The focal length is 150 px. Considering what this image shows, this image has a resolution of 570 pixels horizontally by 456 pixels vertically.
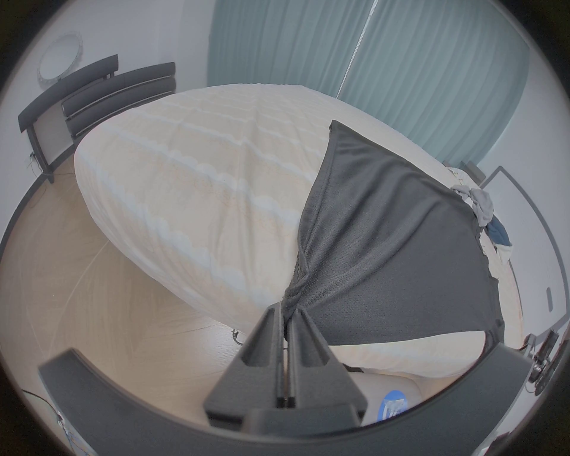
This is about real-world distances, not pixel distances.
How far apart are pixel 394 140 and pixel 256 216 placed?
781 millimetres

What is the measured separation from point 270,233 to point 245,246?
0.023 metres

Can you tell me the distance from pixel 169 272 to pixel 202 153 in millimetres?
141

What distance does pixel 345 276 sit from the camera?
118 mm

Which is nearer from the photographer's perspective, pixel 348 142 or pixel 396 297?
pixel 396 297

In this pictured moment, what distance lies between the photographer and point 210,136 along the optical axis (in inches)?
7.50

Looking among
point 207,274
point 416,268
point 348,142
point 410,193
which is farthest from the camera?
point 348,142

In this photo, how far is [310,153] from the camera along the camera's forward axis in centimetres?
22.2

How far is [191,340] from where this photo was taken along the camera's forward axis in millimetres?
352

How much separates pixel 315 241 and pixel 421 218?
19.2cm

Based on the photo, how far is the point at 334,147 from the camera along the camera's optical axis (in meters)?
0.242

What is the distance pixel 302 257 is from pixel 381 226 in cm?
10.6

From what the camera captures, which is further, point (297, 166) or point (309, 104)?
point (309, 104)

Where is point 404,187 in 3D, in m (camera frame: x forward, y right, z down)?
(0.222, 0.209, -0.070)

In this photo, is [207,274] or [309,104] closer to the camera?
[207,274]

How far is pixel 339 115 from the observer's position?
48.1 cm

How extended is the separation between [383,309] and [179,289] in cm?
22.0

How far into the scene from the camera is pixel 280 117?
0.295 metres

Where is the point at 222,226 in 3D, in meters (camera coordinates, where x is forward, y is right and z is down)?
(0.121, -0.050, -0.001)

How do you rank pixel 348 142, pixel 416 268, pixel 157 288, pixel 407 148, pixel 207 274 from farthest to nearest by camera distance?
1. pixel 407 148
2. pixel 157 288
3. pixel 348 142
4. pixel 416 268
5. pixel 207 274

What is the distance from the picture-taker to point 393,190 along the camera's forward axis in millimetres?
203

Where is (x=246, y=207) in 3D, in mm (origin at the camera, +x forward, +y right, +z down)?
(135, -33, -18)

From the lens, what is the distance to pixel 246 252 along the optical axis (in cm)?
11.7
